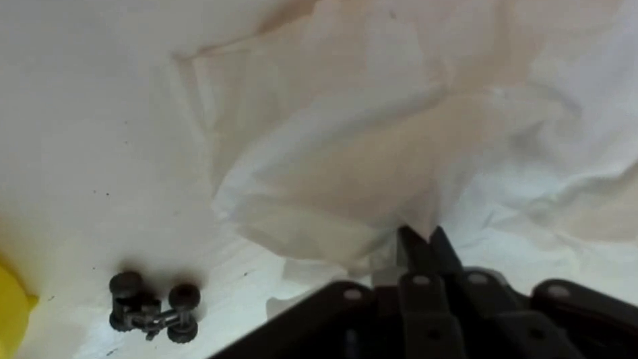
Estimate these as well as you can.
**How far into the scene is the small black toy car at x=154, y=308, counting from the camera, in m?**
It's roughly 0.216 m from the lens.

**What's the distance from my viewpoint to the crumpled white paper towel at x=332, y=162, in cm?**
About 17.0 cm from the camera.

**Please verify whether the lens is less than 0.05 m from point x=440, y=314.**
No

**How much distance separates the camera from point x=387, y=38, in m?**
Maybe 0.159 m.

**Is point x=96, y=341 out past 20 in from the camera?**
No

